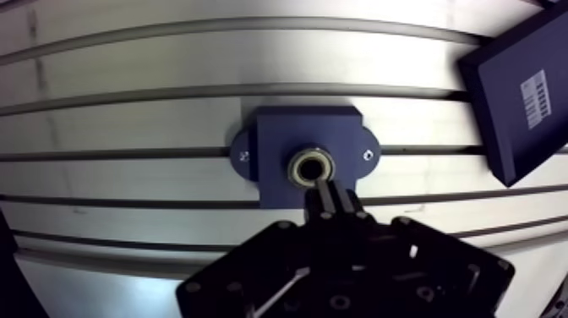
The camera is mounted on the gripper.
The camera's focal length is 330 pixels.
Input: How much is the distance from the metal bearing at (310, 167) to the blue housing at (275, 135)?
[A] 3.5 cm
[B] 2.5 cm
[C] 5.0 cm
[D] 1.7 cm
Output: [A]
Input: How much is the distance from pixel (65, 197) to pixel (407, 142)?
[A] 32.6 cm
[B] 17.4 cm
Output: [A]
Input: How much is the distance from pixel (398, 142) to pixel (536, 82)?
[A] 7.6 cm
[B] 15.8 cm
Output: [B]
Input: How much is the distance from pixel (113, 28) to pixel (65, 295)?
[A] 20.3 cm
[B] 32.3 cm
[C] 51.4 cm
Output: [B]
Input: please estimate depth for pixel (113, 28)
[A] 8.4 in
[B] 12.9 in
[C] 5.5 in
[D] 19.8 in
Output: [A]
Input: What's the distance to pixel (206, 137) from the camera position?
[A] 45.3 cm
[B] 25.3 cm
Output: [B]
